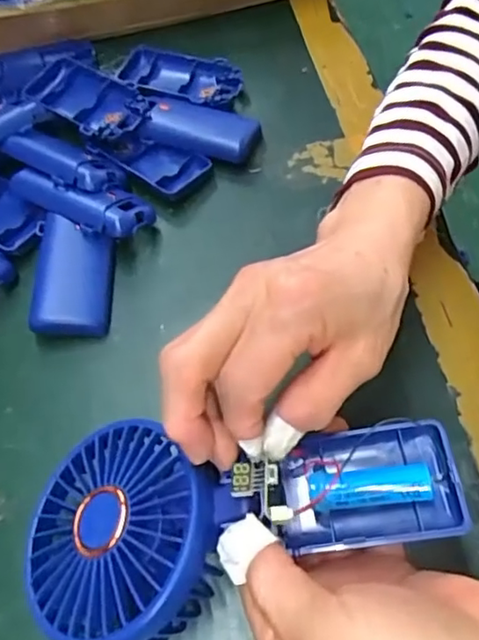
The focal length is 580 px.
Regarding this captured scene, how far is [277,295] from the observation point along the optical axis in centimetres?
21.6

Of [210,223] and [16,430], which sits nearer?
[16,430]

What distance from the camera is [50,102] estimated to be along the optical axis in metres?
0.42

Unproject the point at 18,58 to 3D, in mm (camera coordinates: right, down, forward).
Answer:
(-182, -215, 467)

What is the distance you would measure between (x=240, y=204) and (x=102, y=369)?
5.47 inches

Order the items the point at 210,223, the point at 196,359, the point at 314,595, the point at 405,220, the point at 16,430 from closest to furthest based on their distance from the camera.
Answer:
the point at 314,595 < the point at 196,359 < the point at 405,220 < the point at 16,430 < the point at 210,223

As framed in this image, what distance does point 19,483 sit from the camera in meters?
0.32

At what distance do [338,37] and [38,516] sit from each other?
416mm

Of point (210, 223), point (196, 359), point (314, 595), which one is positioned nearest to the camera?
point (314, 595)

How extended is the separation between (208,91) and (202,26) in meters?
0.09

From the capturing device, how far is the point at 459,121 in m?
0.29

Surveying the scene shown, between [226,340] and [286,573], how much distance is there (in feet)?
0.27

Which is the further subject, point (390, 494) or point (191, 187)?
point (191, 187)

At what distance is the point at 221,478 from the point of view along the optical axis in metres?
0.25

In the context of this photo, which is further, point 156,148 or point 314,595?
point 156,148

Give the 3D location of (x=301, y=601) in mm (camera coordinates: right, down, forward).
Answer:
(21, 90, 200)

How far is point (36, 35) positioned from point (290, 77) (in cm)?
20.9

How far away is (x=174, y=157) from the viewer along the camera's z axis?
408 millimetres

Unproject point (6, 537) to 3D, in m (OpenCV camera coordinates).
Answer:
(-0.114, 0.105, 0.305)

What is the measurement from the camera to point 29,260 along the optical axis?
0.37 metres

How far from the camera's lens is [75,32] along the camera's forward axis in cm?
46.1

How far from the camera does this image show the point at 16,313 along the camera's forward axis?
0.36 metres

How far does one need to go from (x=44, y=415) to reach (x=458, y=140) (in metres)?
0.26
